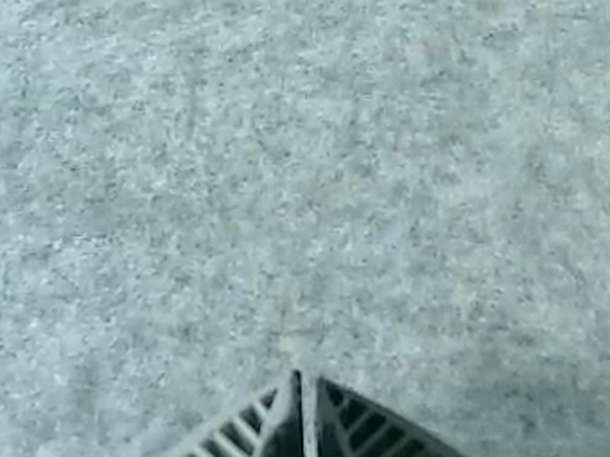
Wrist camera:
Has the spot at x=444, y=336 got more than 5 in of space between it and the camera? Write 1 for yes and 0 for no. 1
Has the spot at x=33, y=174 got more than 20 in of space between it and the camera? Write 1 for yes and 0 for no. 0
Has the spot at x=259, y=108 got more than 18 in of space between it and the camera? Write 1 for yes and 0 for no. 0
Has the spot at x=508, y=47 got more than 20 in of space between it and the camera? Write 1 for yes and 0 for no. 0
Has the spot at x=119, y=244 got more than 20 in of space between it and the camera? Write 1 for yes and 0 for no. 0
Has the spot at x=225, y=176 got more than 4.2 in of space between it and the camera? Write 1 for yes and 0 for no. 1
